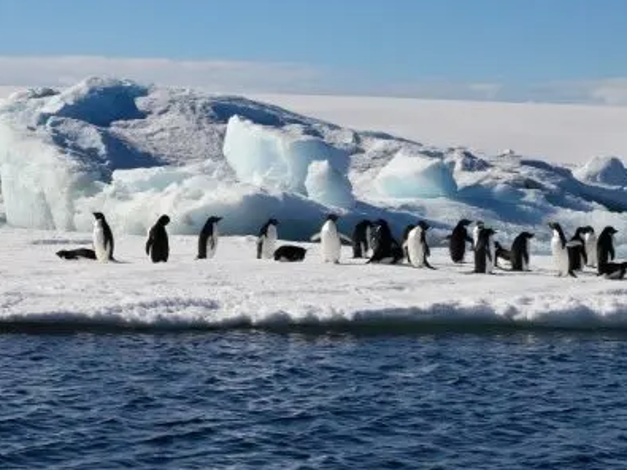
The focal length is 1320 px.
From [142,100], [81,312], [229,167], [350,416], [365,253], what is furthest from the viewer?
[142,100]

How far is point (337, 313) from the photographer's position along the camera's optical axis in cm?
1564

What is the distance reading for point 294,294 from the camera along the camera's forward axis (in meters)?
16.8

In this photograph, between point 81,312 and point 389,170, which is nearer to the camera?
point 81,312

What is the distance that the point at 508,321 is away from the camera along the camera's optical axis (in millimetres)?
15886

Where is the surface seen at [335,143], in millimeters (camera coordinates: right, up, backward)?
(764, 3135, -45331)

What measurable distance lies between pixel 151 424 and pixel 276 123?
111ft

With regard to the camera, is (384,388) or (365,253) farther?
(365,253)

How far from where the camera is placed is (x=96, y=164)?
34808mm

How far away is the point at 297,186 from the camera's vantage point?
34.9 meters

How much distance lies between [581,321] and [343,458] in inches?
270

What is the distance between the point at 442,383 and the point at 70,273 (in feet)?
24.0

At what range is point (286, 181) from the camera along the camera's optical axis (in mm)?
34767

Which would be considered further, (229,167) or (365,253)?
(229,167)

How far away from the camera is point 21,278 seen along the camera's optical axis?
58.8ft

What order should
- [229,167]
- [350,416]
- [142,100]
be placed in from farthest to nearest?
[142,100]
[229,167]
[350,416]

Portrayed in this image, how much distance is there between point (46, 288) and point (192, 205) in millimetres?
11117

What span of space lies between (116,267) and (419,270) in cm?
449

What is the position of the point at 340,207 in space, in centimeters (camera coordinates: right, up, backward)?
(62, 64, -3049)

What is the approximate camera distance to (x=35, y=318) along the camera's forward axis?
606 inches

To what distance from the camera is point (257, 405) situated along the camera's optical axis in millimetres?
11533

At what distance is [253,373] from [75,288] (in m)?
4.71

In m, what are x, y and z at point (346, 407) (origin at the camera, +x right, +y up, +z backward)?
(0.29, -1.50, -11.53)
